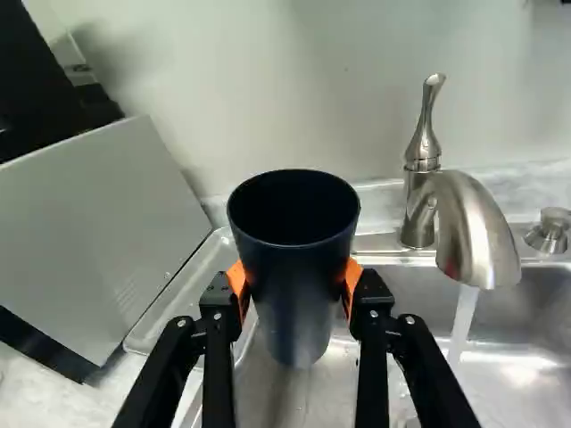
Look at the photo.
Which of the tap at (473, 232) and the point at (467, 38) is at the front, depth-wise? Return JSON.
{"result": "tap at (473, 232)"}
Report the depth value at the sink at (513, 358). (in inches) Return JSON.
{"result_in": 15.1}
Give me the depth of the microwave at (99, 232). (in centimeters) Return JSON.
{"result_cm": 33.2}
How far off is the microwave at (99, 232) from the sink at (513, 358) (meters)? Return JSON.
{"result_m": 0.756}
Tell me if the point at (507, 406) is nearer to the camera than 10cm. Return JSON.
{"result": false}
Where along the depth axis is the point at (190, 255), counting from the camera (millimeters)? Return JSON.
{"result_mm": 514}
